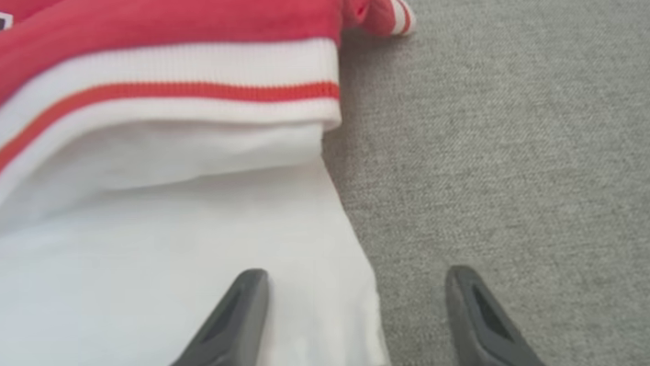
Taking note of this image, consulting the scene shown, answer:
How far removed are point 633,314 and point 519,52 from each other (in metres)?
0.09

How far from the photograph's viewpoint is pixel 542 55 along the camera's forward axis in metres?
0.15

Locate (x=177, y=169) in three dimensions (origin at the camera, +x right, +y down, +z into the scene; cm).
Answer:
(-3.7, -0.3, 12.3)

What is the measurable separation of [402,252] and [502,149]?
0.04 metres

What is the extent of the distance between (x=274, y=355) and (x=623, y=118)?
0.12 meters

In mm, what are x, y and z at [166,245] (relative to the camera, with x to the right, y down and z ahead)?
(-42, 17, 123)

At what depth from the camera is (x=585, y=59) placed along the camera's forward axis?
0.472 feet

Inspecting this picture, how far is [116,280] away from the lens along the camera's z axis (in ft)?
0.39

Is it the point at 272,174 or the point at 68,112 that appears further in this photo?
the point at 272,174

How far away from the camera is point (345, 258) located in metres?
0.11

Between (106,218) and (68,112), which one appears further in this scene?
(106,218)

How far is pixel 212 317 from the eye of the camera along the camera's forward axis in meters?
0.09

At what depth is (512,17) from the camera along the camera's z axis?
16.4cm

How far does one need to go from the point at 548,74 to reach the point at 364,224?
7.9 cm

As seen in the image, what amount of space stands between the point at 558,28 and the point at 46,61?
14.9 cm

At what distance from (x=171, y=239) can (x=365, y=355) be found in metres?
0.06

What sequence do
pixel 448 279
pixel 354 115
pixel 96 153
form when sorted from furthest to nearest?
pixel 354 115 > pixel 96 153 > pixel 448 279

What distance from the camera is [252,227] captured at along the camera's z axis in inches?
4.87

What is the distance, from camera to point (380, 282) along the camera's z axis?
104mm

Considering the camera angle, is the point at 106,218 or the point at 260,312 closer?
the point at 260,312

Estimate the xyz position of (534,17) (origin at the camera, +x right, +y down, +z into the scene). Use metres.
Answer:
(0.073, -0.057, 0.162)

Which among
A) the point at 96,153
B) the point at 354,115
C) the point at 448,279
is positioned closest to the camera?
the point at 448,279

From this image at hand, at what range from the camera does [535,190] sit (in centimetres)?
11.4
